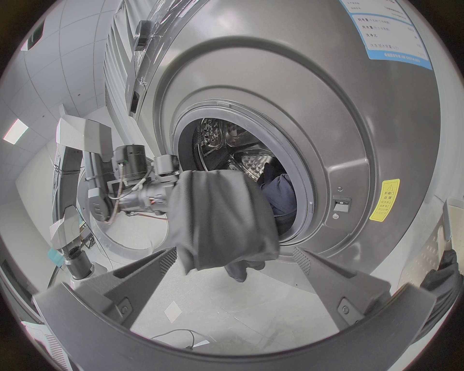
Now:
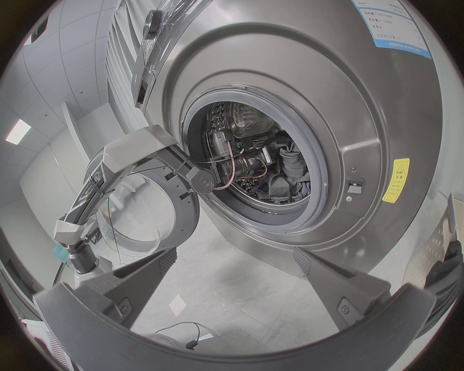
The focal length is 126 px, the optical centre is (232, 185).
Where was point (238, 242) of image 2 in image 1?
hidden
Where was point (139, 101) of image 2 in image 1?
[132, 110]
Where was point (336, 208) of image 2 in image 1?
[323, 224]
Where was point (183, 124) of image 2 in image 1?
[173, 137]
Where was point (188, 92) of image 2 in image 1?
[177, 106]
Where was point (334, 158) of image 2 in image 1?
[320, 177]
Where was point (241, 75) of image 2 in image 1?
[227, 92]
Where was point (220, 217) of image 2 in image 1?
hidden
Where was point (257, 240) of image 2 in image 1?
hidden
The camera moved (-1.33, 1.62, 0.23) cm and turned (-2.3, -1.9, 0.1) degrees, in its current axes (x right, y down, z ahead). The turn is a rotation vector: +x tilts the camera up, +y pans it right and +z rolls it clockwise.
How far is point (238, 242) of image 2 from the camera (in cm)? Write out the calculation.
Match in image 1: hidden, so can't triangulate
Depth ≈ 53.2 cm
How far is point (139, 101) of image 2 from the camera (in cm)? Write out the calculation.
Match in image 1: (132, 110)
Lens distortion: too large to triangulate
Depth ≈ 27.9 cm
